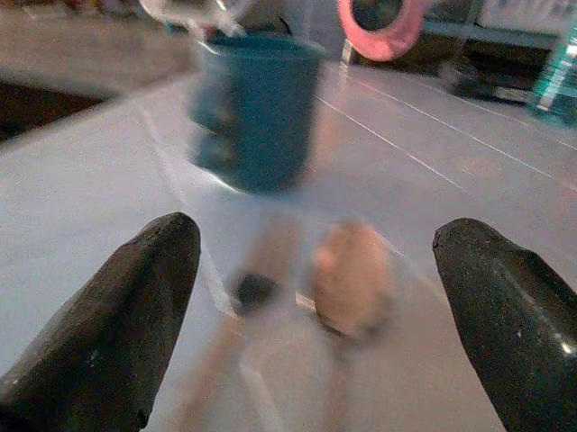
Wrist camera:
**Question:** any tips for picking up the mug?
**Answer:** Close the jaws gently around its body or handle and keep it upright in case there's something in it.

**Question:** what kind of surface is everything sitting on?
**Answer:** a pale tiled surface

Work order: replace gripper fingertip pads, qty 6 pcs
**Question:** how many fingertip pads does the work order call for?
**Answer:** 6 pcs

**Question:** Tell me the distance between the camera and the blue cup at pixel x=255, y=109. Report lengths in cm.
**Answer:** 19.7 centimeters

**Question:** Depth of the spot at x=302, y=128 from the viewer (cm)?
**Answer:** 21.2 centimeters

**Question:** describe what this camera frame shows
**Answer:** A blurry wrist-camera view of two dark gripper fingers over a pale tiled surface, with a spoon-like wooden utensil, another long thin item, a teal-blue mug and a pink ring-shaped object further back.

**Question:** I need the actual distance from the spot at x=273, y=112 to the blue cup at pixel x=255, y=109, not the on-screen one. Report lengths in cm.
**Answer:** 1.0 centimeters

